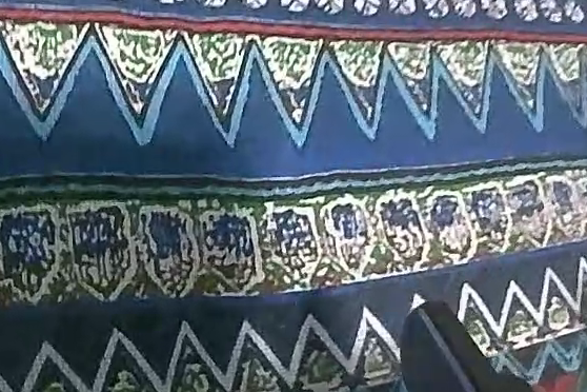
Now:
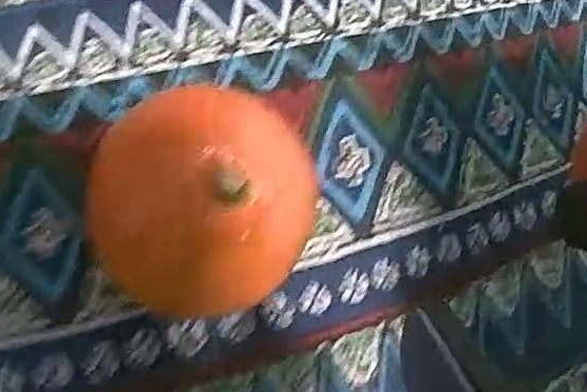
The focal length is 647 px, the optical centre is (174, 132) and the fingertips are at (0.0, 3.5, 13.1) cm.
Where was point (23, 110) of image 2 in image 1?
out of view
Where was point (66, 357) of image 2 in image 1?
out of view
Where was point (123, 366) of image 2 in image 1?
[452, 10]
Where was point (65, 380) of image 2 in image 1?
[411, 9]
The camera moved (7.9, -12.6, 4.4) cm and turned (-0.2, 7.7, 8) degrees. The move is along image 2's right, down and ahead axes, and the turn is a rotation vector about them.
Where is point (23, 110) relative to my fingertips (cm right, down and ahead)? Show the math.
Match in image 1: out of view, so can't triangulate
Depth ≈ 19.5 cm
Right of the camera = (x - centre x) * depth / focal length = (23 - 174) * 19.5 / 647 = -4.6 cm
Down from the camera = (y - centre y) * depth / focal length = (110 - 132) * 19.5 / 647 = -0.7 cm
From the fingertips = (right, down, depth) - fingertips = (-4.6, -0.7, 19.5) - (0.0, 3.5, 13.1) = (-4.6, -4.2, 6.4) cm
Between the fingers? no
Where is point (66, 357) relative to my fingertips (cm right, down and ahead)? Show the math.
Match in image 1: out of view, so can't triangulate
Depth ≈ 18.1 cm
Right of the camera ≈ -3.2 cm
Down from the camera ≈ 6.6 cm
From the fingertips = (right, down, depth) - fingertips = (-3.2, 6.6, 18.1) - (0.0, 3.5, 13.1) = (-3.2, 3.1, 5.0) cm
Between the fingers? no
